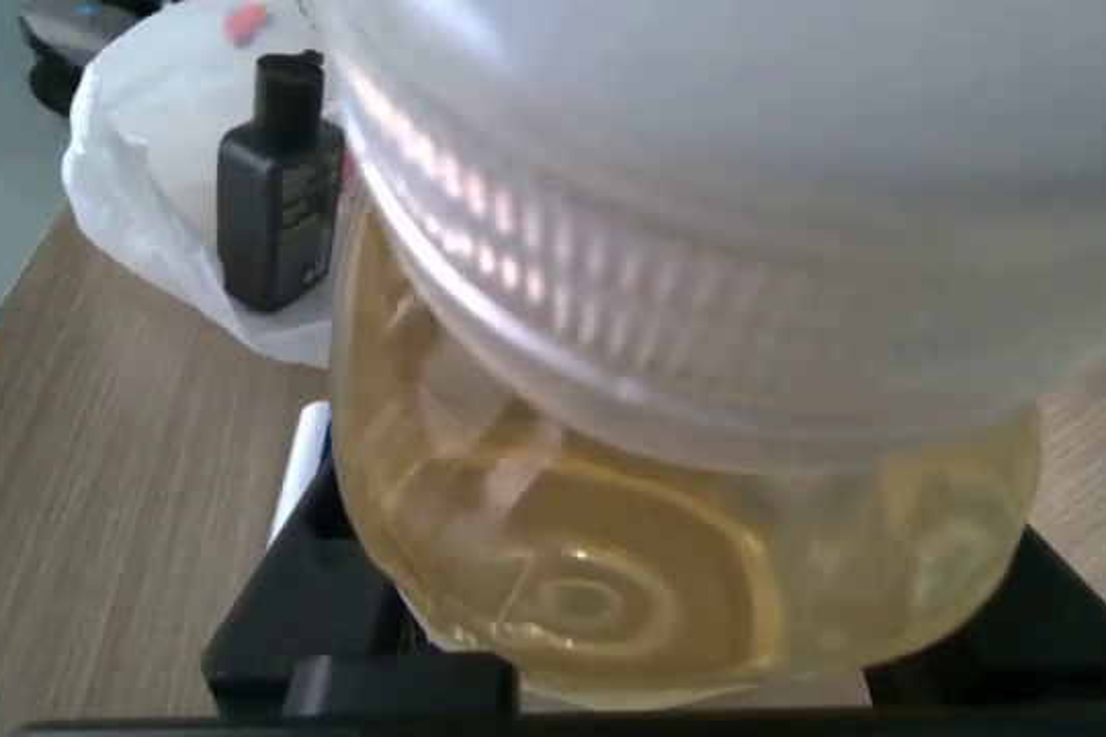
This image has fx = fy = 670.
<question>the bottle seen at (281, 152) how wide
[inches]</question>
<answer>About 2.4 inches, judging by the image.</answer>
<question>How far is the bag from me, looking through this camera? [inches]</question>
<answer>I'd say 14.5 inches.</answer>
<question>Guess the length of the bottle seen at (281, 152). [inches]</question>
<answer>I'd guess 5.2 inches.</answer>
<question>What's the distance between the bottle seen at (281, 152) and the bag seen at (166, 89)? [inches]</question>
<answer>Somewhere around 4.0 inches.</answer>
